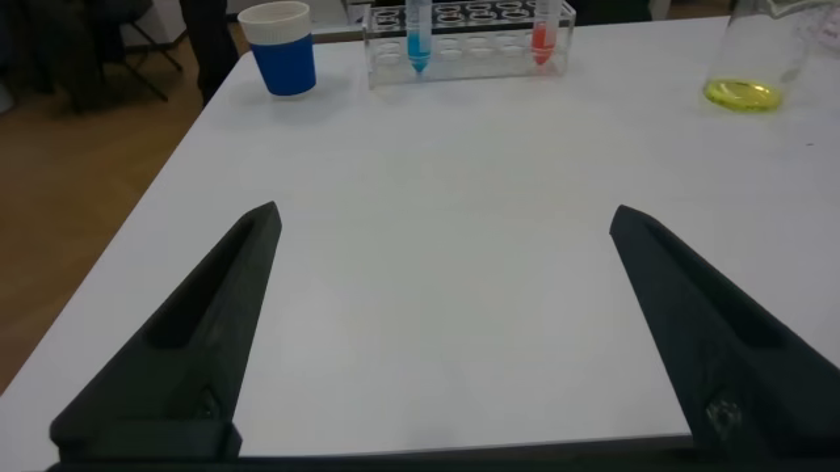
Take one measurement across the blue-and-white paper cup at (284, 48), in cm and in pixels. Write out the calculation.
Physical span ≈ 6.4 cm
Opposite edges: (253, 52), (311, 46)
Span in pixels = sqrt((311 - 253)^2 + (52 - 46)^2) = 58 px
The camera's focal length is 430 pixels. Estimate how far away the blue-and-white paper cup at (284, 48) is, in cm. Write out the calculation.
Distance = focal length * physical span / span in pixels = 430 * 6.4 / 58 = 47.4 cm
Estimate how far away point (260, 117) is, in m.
0.477
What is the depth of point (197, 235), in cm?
33.8
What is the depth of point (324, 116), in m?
0.471
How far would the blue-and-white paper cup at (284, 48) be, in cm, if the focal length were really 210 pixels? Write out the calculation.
Distance = focal length * physical span / span in pixels = 210 * 6.4 / 58 = 23.2 cm
